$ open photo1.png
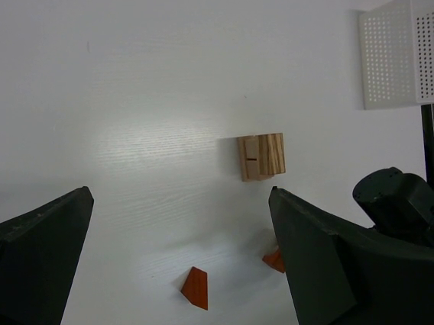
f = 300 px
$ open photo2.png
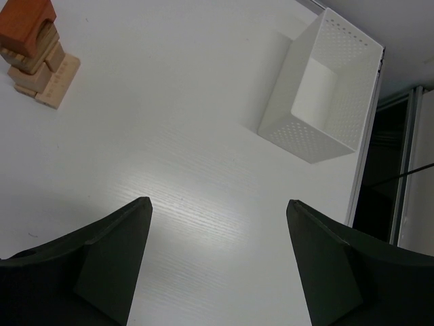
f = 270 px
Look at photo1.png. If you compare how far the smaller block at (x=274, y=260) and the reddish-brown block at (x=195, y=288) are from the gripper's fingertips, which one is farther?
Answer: The smaller block.
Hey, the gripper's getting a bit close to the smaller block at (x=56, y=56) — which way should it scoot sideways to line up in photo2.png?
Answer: Left.
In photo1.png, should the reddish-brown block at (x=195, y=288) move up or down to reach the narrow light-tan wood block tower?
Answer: Up.
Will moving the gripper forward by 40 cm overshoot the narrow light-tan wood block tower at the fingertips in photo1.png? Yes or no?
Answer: Yes.
